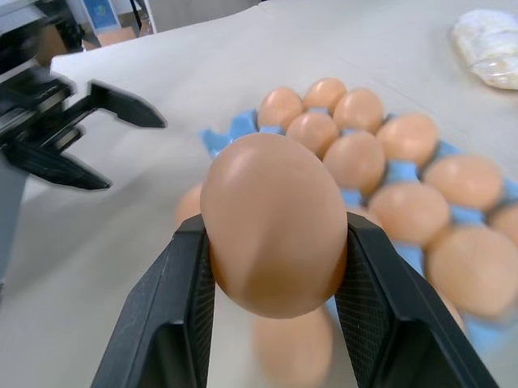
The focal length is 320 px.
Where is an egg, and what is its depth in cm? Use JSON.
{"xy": [273, 213], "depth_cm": 7.1}
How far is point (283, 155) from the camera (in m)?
0.077
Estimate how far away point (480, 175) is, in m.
0.182
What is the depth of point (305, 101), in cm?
28.4
